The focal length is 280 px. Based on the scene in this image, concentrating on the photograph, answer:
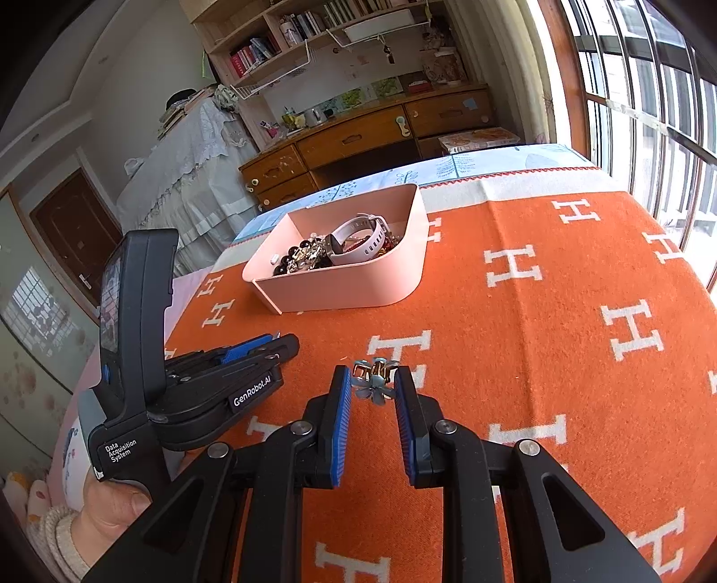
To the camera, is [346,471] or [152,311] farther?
[346,471]

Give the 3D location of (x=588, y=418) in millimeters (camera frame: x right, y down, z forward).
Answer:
(121, 61, 107)

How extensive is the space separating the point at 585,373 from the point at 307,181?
1296 millimetres

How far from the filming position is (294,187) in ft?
3.933

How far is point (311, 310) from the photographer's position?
0.256 m

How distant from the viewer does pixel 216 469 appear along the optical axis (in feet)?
0.182

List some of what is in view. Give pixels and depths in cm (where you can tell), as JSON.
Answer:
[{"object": "knit cuff", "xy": [60, 540]}, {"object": "metal clasp", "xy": [375, 379], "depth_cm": 11.5}]

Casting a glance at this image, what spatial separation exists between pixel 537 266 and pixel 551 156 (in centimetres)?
27.5

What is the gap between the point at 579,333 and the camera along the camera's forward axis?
0.141 m

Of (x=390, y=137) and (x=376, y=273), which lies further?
(x=390, y=137)

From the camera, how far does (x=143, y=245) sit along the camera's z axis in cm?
8.9

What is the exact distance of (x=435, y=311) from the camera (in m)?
0.202

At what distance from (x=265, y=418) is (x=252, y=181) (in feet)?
4.365

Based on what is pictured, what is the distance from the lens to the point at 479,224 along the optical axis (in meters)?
0.251

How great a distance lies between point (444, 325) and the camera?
189mm

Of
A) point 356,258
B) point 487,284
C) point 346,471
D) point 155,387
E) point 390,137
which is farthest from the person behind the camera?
point 390,137

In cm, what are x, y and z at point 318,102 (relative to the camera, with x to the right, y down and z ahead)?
(-30.8, -122.8, 127.7)

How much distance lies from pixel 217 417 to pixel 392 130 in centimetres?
113.5
